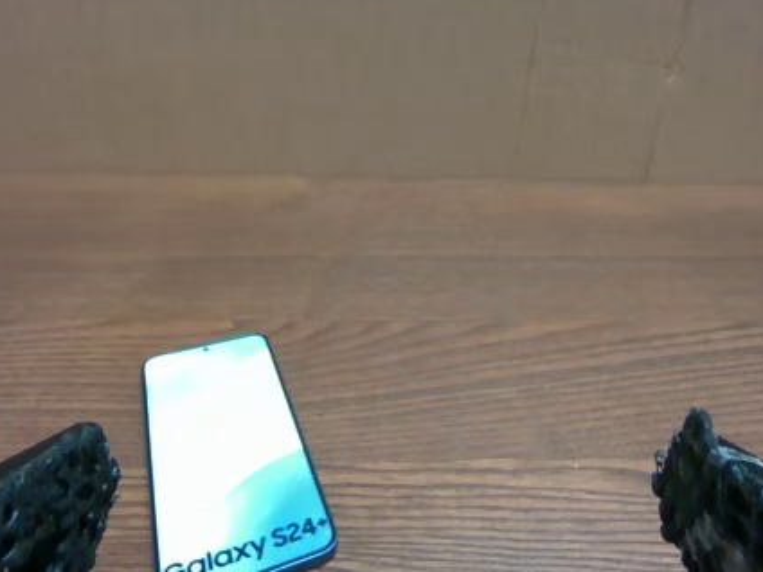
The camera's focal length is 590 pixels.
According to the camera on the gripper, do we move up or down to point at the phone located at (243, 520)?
Down

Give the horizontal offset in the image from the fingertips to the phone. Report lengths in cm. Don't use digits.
Left: seven centimetres

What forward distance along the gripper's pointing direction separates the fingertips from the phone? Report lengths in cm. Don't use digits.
Eleven centimetres

